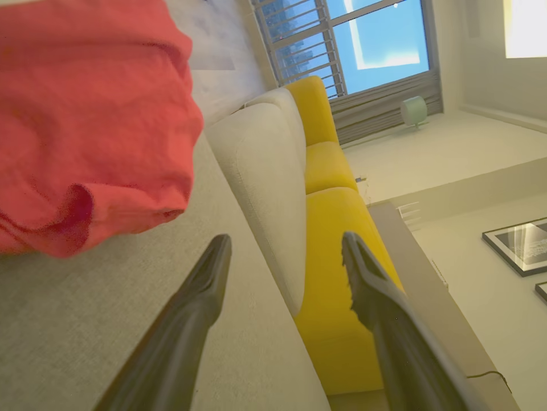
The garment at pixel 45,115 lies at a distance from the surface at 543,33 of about 315.7 cm.
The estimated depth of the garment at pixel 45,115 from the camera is 13.3 cm.
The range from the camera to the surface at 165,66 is 19.4 cm.
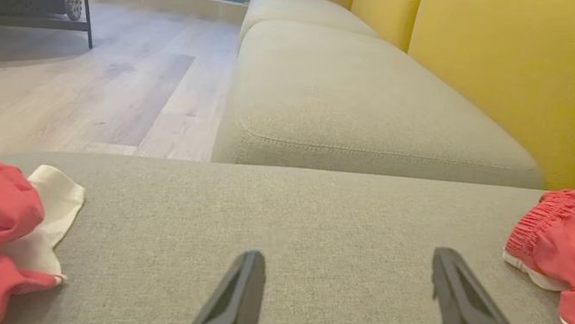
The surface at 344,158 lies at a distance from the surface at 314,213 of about 29.0 cm.
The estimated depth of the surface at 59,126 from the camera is 140.3 cm.
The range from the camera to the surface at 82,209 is 34.8 cm.
